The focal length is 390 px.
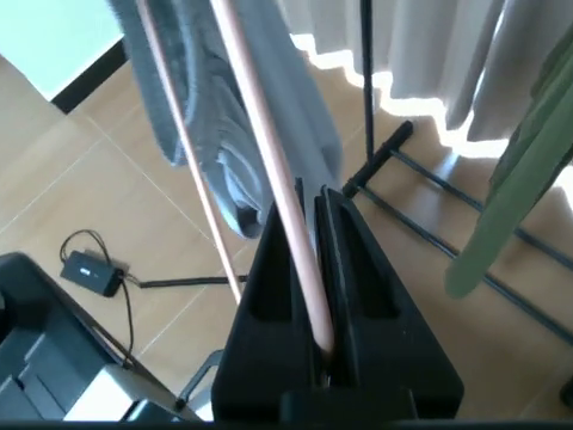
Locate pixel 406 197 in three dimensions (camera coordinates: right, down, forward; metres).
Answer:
(0.340, -0.049, 1.112)

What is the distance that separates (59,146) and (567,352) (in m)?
1.787

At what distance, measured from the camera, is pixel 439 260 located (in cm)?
104.1

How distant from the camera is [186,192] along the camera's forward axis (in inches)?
51.94

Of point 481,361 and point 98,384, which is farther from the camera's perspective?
point 481,361

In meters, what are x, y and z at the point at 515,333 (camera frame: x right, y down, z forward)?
(0.552, 0.287, 0.941)

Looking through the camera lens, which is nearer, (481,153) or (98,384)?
(98,384)

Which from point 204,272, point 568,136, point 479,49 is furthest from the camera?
point 204,272

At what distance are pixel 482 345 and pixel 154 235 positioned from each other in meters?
1.011

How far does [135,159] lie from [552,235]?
1.323m

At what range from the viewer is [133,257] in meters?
1.285

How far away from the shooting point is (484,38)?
84.4 cm

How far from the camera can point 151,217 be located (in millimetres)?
1320

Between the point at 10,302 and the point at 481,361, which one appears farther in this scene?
the point at 481,361

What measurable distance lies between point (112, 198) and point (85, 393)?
1.131m

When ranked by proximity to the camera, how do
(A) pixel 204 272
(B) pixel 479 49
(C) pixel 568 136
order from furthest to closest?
(A) pixel 204 272 → (B) pixel 479 49 → (C) pixel 568 136

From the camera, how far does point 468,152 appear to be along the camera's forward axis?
1.108m

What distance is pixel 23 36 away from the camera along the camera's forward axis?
1480 millimetres

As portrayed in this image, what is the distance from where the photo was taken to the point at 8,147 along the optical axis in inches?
63.74

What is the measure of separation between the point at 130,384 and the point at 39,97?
172.7cm

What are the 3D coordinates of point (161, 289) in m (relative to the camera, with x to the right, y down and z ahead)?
(-0.388, 0.232, 1.209)

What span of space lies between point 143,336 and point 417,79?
3.538 feet

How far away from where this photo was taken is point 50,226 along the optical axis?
1.418 metres
